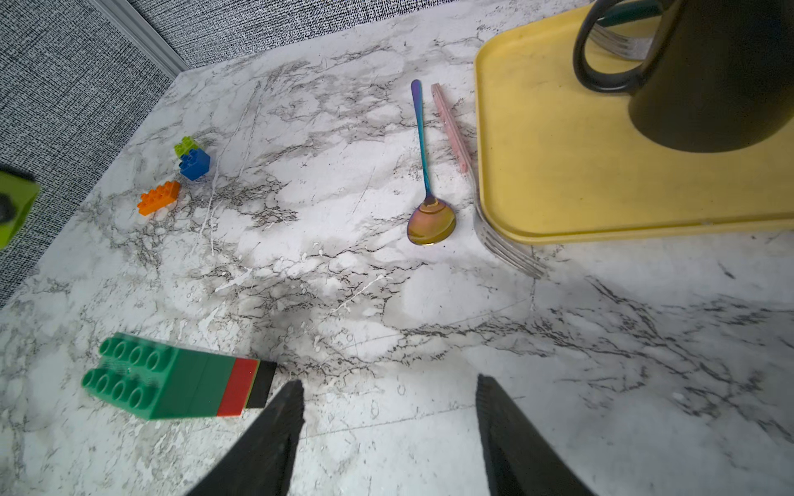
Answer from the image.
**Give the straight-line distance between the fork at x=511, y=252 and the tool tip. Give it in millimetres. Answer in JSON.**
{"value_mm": 142}

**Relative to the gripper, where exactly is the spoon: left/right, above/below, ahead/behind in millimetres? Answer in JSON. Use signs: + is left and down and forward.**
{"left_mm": -33, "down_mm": -2, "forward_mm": 136}

